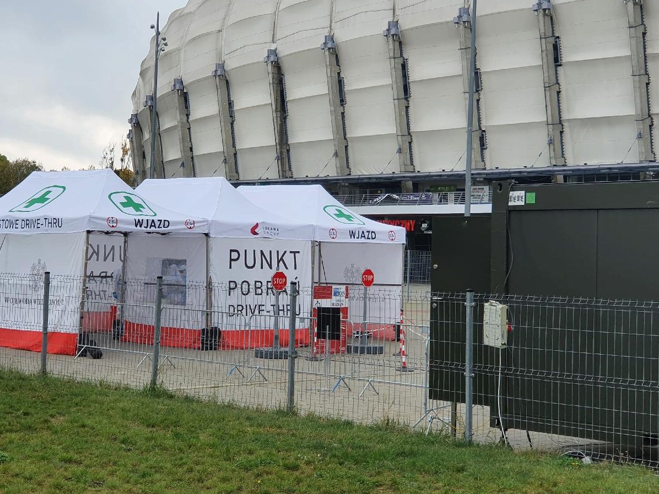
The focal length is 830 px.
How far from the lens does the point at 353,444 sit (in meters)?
7.54

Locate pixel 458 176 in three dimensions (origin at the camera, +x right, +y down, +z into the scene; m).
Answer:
(7.57, -4.16, 49.22)

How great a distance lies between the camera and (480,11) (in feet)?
148

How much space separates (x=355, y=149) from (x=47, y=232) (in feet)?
122

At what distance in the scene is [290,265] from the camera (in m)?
18.3

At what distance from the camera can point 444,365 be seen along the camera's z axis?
8.66 meters

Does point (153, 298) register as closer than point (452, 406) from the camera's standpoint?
No

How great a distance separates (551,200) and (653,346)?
5.39ft

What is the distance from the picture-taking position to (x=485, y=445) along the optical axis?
314 inches

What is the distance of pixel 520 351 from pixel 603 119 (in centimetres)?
3829

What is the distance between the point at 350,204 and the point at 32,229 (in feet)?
120

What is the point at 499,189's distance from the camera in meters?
8.36

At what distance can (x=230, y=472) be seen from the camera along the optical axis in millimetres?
6613

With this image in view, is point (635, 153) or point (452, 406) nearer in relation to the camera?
point (452, 406)

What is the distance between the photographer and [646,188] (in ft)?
25.1

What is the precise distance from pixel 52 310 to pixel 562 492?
36.4ft

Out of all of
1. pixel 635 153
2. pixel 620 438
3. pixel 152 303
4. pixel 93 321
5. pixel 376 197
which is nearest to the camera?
pixel 620 438

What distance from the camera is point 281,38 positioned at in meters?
53.7

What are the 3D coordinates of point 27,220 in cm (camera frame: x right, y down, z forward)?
(-598, -52, 1617)

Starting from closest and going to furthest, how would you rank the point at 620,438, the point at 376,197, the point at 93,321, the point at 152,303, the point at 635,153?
the point at 620,438 → the point at 93,321 → the point at 152,303 → the point at 635,153 → the point at 376,197

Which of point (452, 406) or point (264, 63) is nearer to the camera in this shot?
point (452, 406)

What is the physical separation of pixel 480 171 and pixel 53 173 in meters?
32.6

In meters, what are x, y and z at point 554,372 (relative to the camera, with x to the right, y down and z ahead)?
(2.12, 1.18, 7.92)
